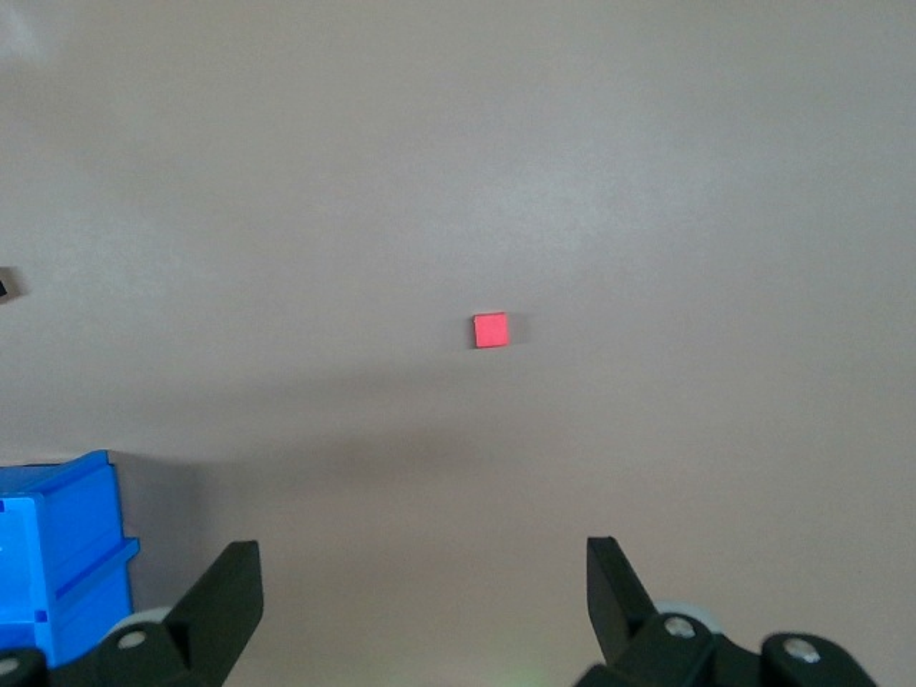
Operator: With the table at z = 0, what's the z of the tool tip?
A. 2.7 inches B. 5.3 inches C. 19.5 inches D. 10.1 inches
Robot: C
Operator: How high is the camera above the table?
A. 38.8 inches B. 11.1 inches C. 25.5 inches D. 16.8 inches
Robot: C
